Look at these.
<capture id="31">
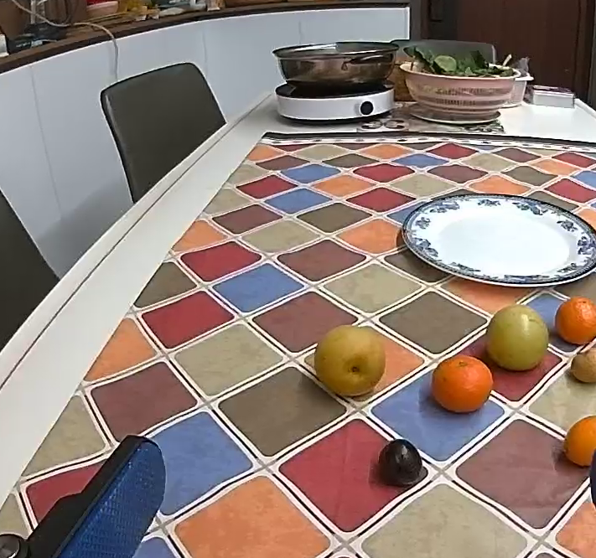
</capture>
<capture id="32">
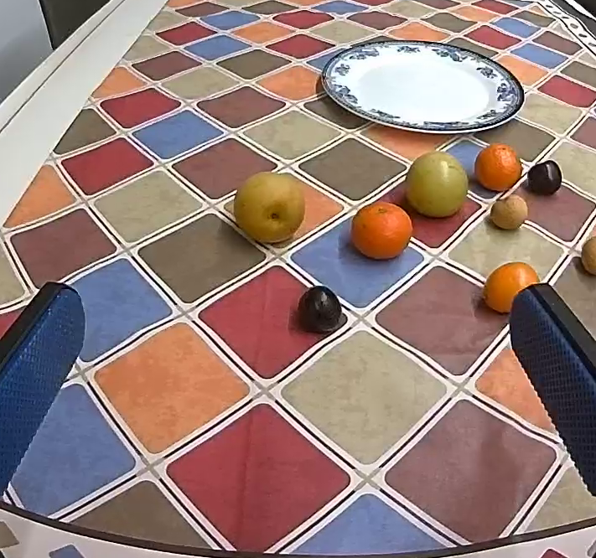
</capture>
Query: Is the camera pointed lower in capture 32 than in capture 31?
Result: yes
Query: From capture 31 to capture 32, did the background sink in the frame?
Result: no
